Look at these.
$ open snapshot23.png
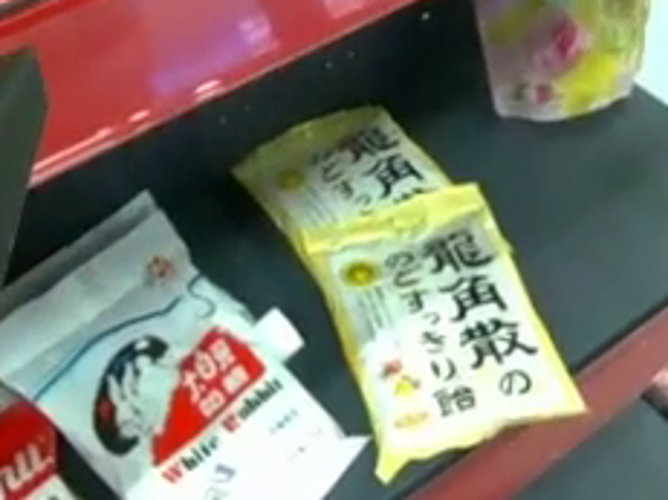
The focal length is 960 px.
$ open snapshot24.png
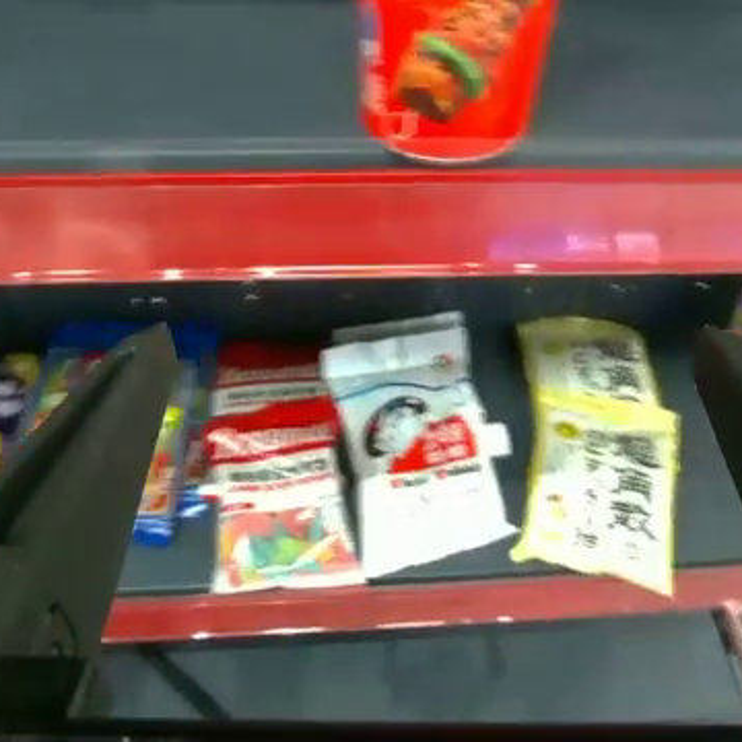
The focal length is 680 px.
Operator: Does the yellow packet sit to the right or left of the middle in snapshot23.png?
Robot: right
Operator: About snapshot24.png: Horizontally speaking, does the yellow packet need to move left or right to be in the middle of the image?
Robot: left
